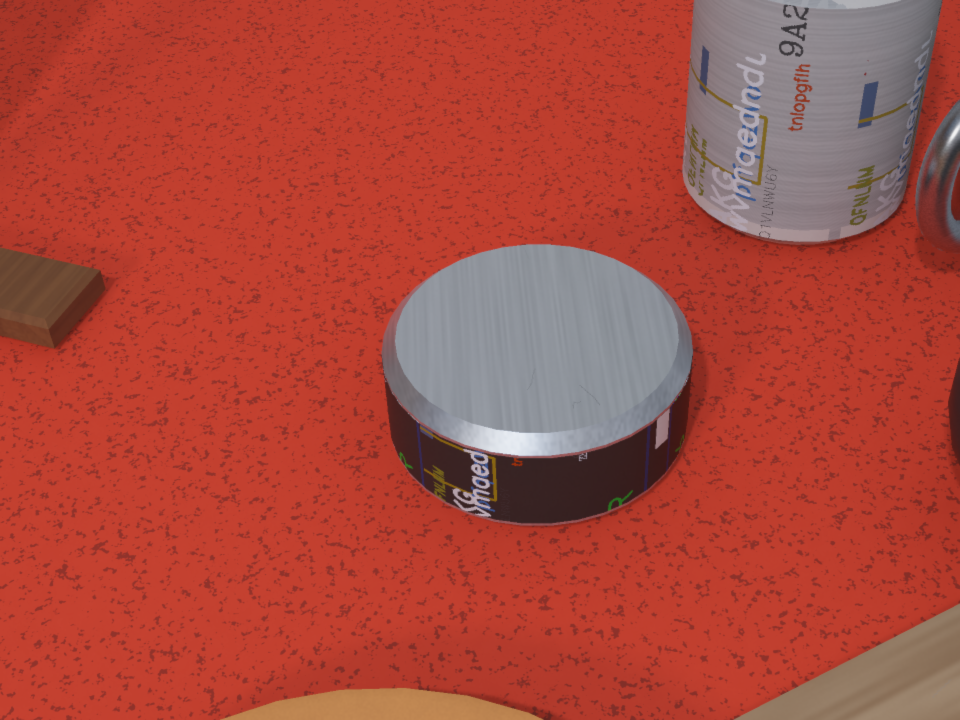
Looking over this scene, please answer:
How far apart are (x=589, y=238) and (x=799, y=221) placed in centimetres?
6.8

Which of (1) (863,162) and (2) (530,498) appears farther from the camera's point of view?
(1) (863,162)

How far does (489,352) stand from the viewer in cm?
39.1

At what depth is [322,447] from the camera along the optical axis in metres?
0.416

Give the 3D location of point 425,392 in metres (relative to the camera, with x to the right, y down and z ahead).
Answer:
(-0.014, 0.008, 0.381)

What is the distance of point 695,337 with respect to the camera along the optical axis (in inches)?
17.50

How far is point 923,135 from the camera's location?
51.8 cm

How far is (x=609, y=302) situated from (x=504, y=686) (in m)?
0.112

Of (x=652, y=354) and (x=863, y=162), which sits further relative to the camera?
(x=863, y=162)

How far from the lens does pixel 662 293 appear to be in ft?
1.333

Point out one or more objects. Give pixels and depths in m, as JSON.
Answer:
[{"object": "can", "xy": [537, 384], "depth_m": 0.381}]

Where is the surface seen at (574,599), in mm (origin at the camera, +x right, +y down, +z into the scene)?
(24, 61, 373)

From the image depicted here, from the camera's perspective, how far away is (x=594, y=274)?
16.28 inches

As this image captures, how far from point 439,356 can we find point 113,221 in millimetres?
165

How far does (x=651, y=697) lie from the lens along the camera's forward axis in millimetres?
350

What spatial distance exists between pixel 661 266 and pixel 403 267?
8.4 cm

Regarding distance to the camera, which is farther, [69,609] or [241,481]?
[241,481]

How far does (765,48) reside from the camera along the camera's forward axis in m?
0.426
